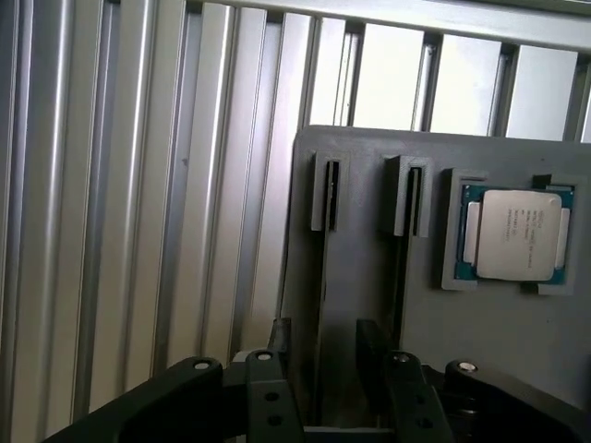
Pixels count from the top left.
Estimate, in the real 3D scene, the distance from the grey holder near column 369, row 276 to the processor chip near column 517, row 234. I need it in cm. Format: JSON
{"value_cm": 7.0}

Teleop here, how wide is the processor chip so I can set the jaws (cm)? Format: JSON
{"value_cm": 3.7}

Camera distance of the grey holder (cm)? Format: JSON
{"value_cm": 18.0}

